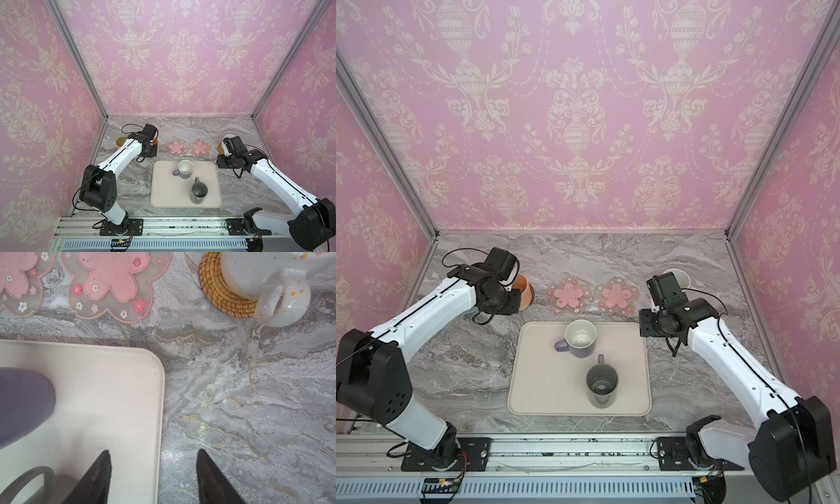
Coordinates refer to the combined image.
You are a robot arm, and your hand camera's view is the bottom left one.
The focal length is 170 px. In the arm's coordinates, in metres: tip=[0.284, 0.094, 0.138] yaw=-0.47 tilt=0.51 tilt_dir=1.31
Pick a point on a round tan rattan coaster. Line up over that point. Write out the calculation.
Round tan rattan coaster: pixel (212, 285)
Going straight down, the gripper lands at: (161, 410)
Gap right in the picture: about 0.064 m
Gap up in the picture: about 0.147 m
Picture right, in the arm's axes = (cos(yaw), sin(yaw)) = (cos(-0.47), sin(-0.47)) = (0.892, -0.453)
Picture up, in the arm's axes = (-sin(yaw), cos(yaw)) = (0.453, 0.892)
Move = gap right * picture right + gap up * picture up = 0.064 * (0.892, -0.453) + 0.147 * (0.453, 0.892) = (0.124, 0.102) m
Target = tip + move = (0.284, 0.094) + (0.124, 0.102) = (0.408, 0.196) m
Length of the move = sqrt(0.124^2 + 0.102^2) = 0.161 m
Lined up already (within 0.02 m)? 0.161 >= 0.02, so no
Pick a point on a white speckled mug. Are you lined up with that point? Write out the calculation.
White speckled mug: pixel (247, 265)
Going straight down, the gripper lands at: (161, 410)
Gap right in the picture: about 0.077 m
Gap up in the picture: about 0.132 m
Picture right, in the arm's axes = (cos(yaw), sin(yaw)) = (cos(-0.47), sin(-0.47)) = (0.892, -0.453)
Picture up, in the arm's axes = (-sin(yaw), cos(yaw)) = (0.453, 0.892)
Move = gap right * picture right + gap up * picture up = 0.077 * (0.892, -0.453) + 0.132 * (0.453, 0.892) = (0.128, 0.083) m
Target = tip + move = (0.284, 0.094) + (0.128, 0.083) = (0.412, 0.177) m
Length of the move = sqrt(0.128^2 + 0.083^2) = 0.153 m
Lined up (within 0.02 m)? 0.153 >= 0.02, so no
